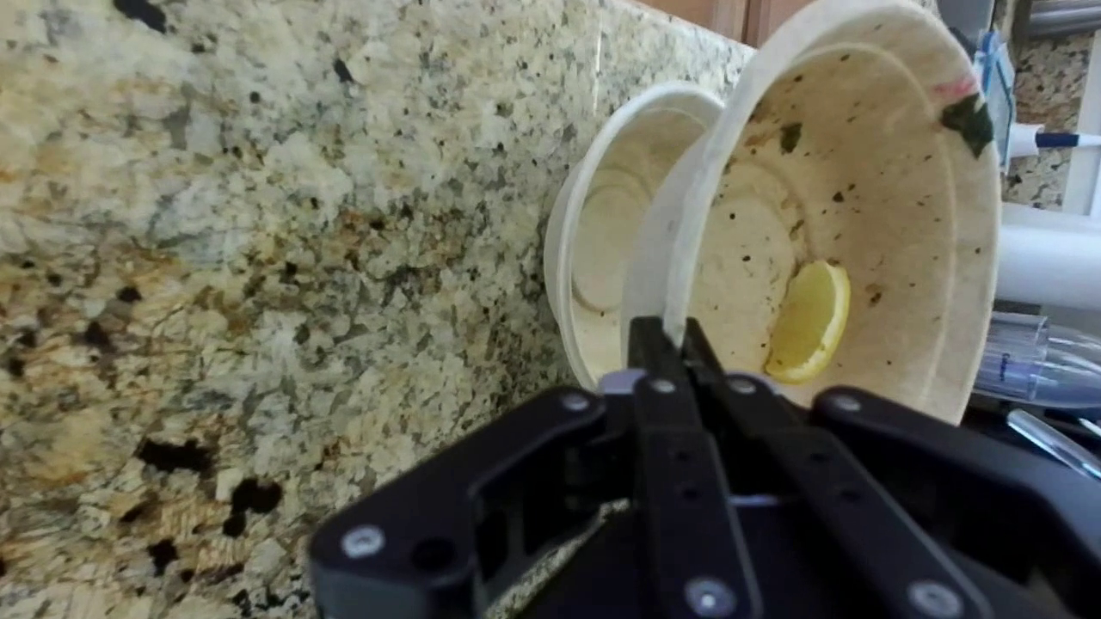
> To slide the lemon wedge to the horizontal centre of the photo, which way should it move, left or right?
Left.
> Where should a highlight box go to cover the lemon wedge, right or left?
Right.
